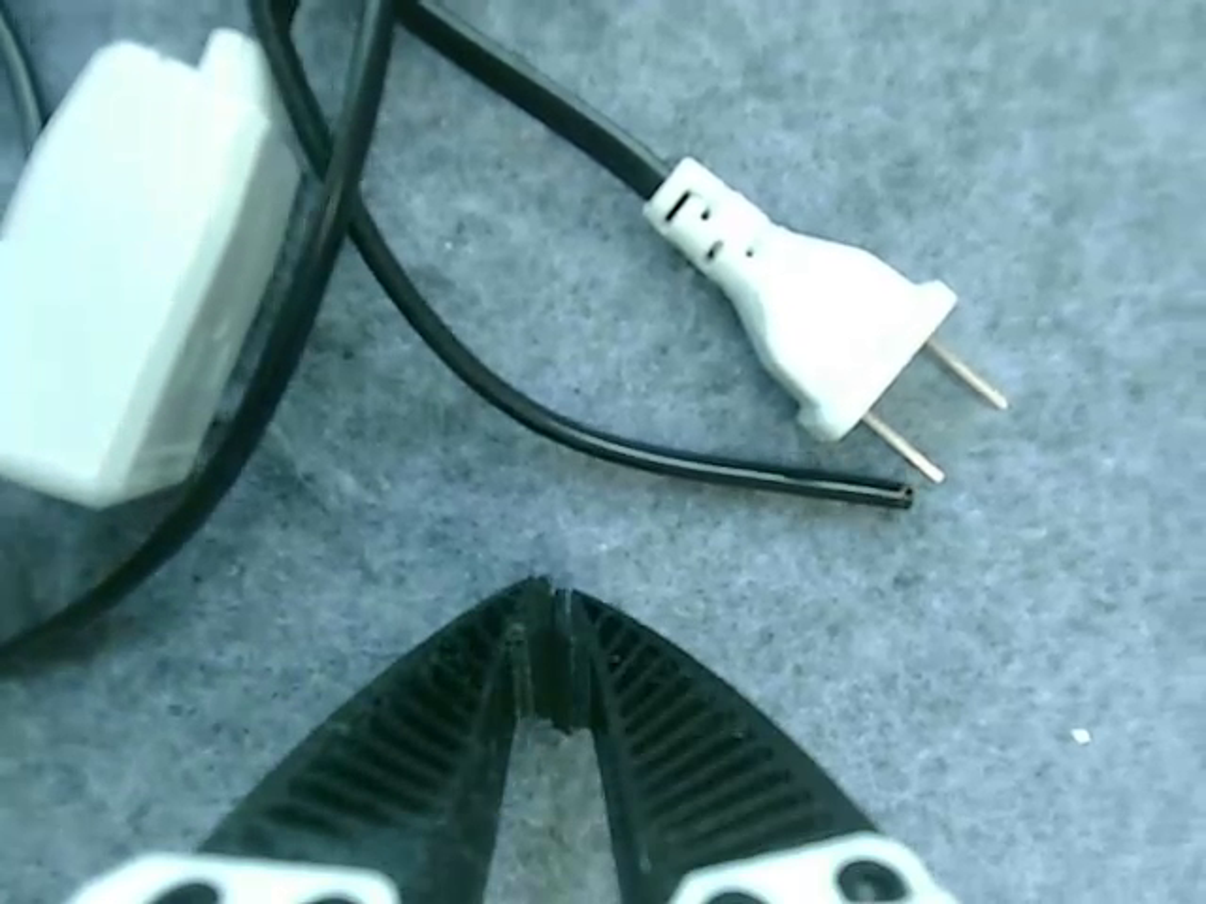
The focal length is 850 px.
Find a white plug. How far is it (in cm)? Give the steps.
Pixel: (835, 321)
Opposite edges: (785, 386), (853, 248)
Span in the image = sqrt((853 - 785)^2 + (386 - 248)^2) = 154 px
Actual span: about 2.2 cm
Distance = focal length * actual span / span in the image = 850 * 2.2 / 154 = 12.1 cm
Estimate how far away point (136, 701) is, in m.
0.13
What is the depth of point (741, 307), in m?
0.12
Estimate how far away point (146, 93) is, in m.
0.10
